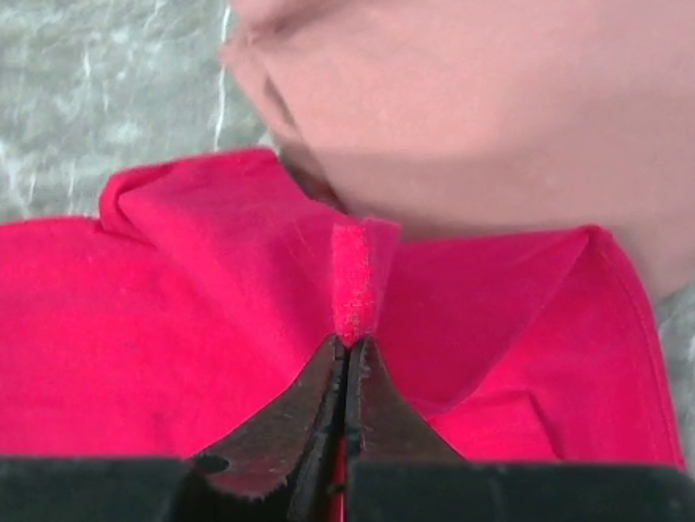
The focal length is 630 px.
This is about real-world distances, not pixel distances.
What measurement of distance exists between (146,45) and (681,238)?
26.5 cm

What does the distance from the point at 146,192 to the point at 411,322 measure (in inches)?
5.62

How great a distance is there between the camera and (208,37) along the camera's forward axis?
309mm

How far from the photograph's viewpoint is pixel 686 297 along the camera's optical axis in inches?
10.53

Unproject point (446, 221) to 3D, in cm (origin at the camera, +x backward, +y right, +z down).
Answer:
(-26.8, 4.3, -1.7)

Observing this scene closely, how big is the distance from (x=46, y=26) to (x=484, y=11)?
8.86 inches

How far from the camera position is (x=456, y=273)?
0.783 ft

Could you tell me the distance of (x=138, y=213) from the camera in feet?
0.92

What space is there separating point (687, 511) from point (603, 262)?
0.775 feet

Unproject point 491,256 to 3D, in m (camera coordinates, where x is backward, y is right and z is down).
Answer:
(-0.245, 0.057, -0.002)

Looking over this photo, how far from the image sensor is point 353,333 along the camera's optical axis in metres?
0.14

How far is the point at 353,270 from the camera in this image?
151mm

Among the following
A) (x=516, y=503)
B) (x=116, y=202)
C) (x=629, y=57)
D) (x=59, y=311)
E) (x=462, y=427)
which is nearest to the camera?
(x=516, y=503)

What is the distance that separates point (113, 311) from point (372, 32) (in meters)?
0.19

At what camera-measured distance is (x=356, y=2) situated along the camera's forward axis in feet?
0.88

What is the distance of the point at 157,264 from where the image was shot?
0.31 m

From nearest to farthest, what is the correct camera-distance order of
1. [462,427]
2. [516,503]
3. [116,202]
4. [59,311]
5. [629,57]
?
[516,503] < [629,57] < [462,427] < [116,202] < [59,311]

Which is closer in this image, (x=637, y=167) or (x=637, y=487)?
(x=637, y=487)

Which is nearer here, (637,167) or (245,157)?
(637,167)

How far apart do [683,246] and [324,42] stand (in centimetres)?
17.4

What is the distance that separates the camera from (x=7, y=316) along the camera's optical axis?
0.34 metres

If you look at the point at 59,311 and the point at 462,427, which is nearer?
the point at 462,427

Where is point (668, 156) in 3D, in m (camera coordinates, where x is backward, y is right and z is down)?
(-0.243, 0.128, -0.042)
